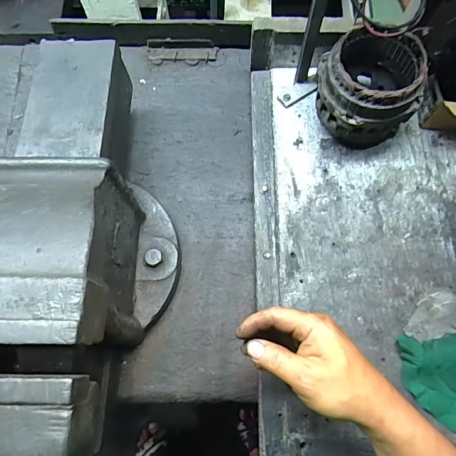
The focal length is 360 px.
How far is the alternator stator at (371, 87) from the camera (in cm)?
51.5
